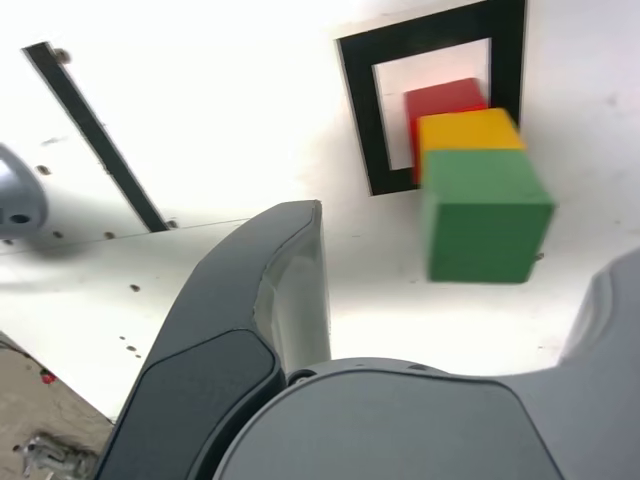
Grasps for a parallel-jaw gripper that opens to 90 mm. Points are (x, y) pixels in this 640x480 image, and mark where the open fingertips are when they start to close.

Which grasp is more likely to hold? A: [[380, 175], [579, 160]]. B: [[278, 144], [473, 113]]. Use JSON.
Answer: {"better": "A", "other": "misses"}

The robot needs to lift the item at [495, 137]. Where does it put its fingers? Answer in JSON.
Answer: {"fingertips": [[398, 248], [566, 137]]}

